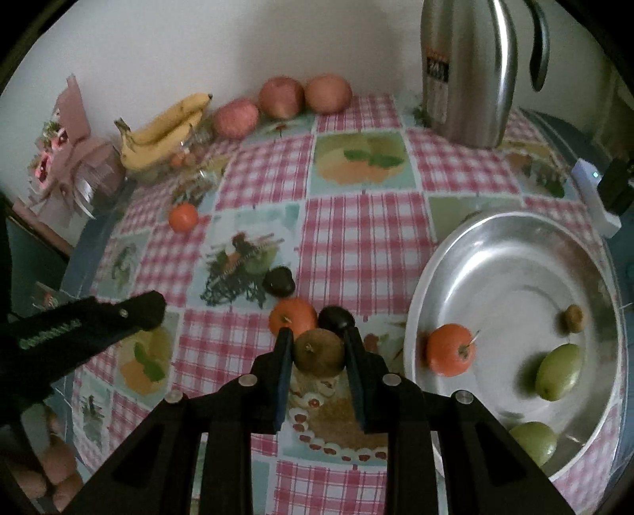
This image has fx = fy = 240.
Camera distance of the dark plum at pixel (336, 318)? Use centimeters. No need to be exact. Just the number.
17
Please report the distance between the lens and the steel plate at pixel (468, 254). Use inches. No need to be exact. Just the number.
7
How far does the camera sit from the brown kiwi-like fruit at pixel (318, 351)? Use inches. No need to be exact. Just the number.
4
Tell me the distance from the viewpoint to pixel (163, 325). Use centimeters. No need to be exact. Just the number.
23
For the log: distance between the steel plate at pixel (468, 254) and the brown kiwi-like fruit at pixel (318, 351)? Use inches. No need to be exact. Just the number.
6
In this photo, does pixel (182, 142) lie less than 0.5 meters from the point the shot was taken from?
yes
